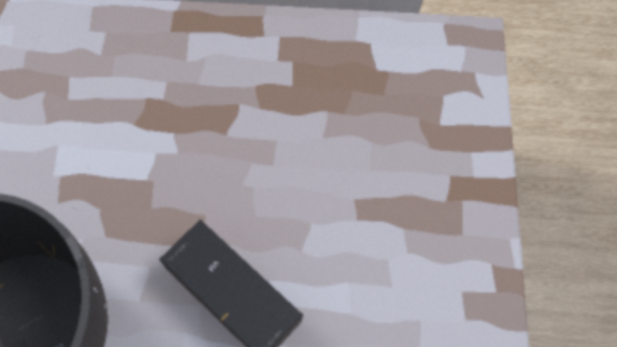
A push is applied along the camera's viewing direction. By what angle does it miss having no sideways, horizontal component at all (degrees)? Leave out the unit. 23
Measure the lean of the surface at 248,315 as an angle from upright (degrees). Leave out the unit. 90
